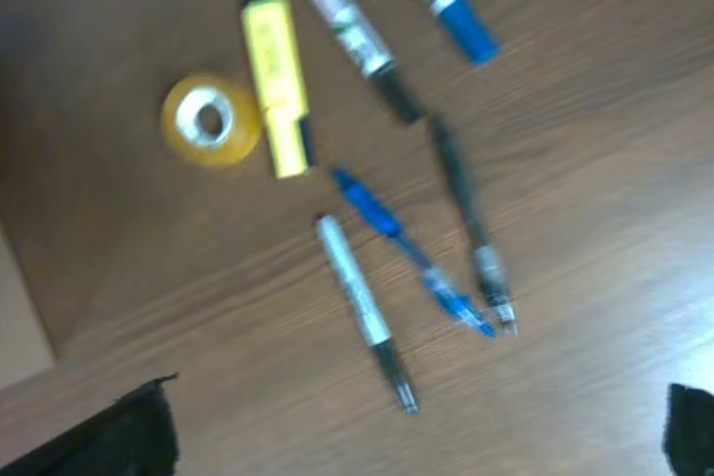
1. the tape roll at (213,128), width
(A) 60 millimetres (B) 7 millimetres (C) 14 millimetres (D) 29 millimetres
(A) 60 millimetres
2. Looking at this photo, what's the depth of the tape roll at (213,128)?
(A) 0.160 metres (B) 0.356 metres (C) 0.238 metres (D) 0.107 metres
(B) 0.356 metres
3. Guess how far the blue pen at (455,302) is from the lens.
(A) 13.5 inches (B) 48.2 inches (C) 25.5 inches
(A) 13.5 inches
